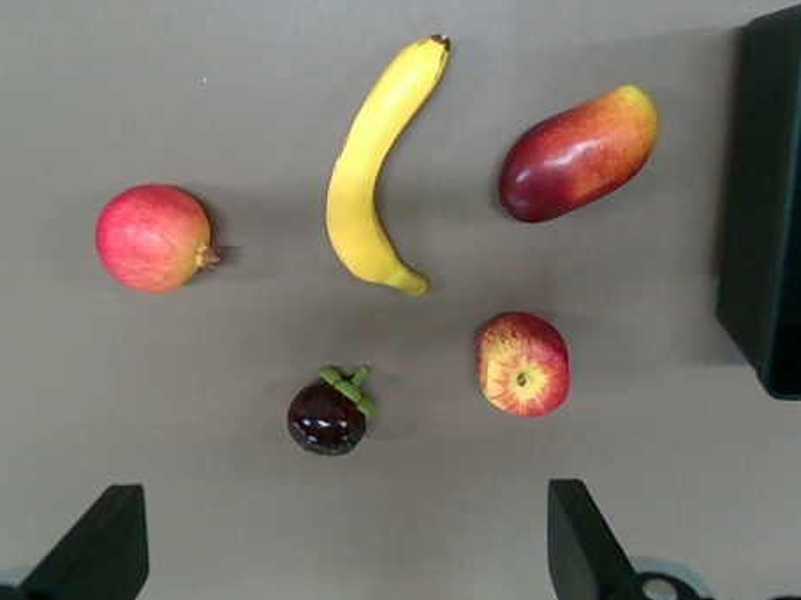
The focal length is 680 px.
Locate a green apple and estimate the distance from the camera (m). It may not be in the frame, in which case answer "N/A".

N/A

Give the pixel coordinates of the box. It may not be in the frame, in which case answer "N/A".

column 759, row 180

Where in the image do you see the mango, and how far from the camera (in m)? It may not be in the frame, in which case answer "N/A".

column 578, row 153, 0.447 metres

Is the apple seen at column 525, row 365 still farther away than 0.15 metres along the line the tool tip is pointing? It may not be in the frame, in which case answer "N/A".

Yes

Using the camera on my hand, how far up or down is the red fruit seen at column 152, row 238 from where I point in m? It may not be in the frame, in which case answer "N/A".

0.037 metres up

